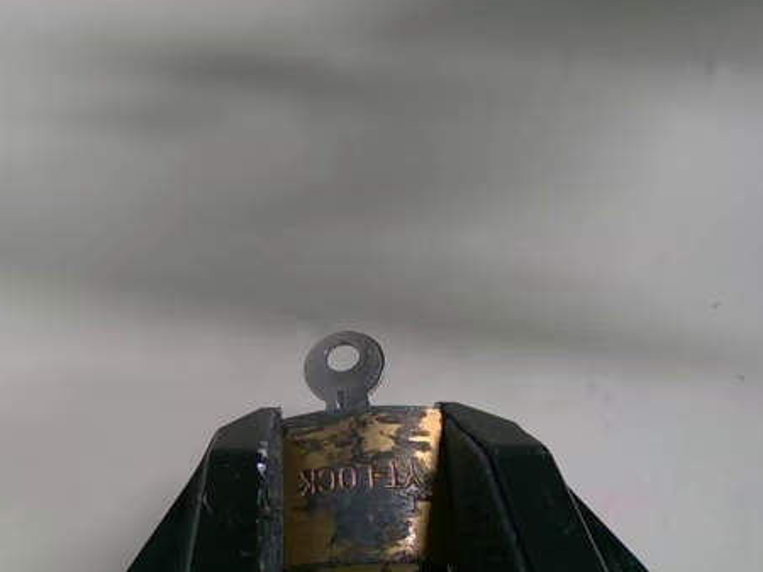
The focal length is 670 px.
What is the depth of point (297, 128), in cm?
15.2
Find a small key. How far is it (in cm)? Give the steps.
Location: (343, 369)
Endpoints: (304, 370), (382, 370)
Apparent span = 382 - 304 = 78 px
Actual span: about 1.2 cm
Depth = focal length * actual span / apparent span = 670 * 1.2 / 78 = 10.3 cm
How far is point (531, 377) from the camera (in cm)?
12.0
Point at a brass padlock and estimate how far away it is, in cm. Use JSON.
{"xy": [362, 515], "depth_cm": 8.3}
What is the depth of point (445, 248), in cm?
13.5
